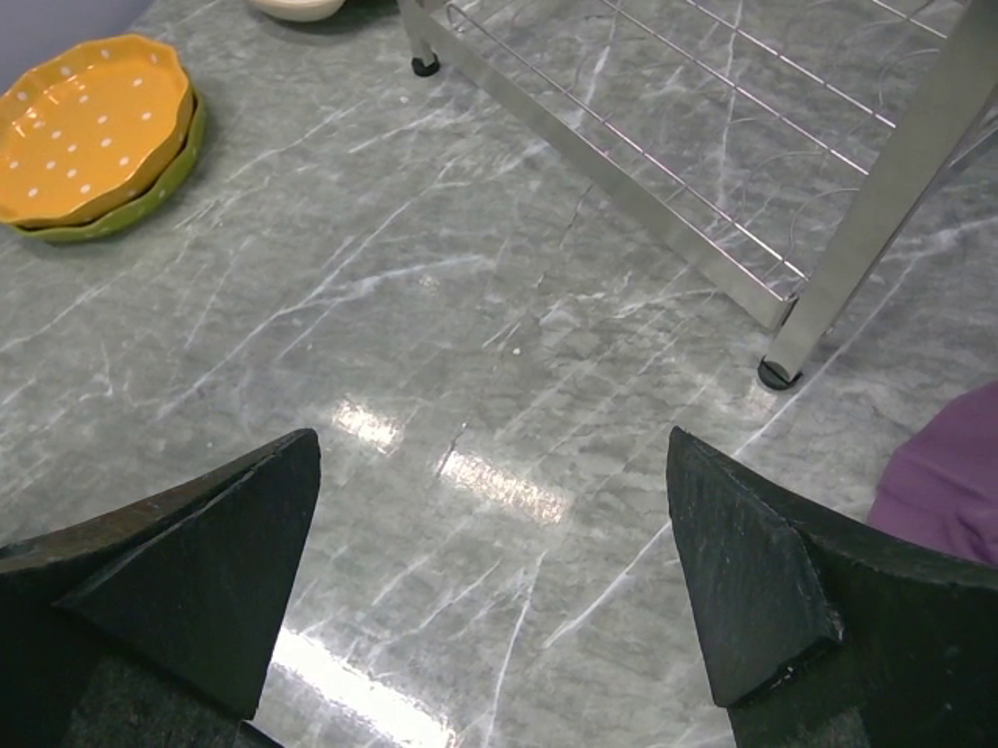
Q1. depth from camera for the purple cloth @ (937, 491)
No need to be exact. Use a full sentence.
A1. The distance between the camera and the purple cloth @ (937, 491) comes out to 31 centimeters.

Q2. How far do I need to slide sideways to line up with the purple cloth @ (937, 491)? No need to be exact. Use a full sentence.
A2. Taken left-right from the claw, the purple cloth @ (937, 491) is located 23 centimeters right.

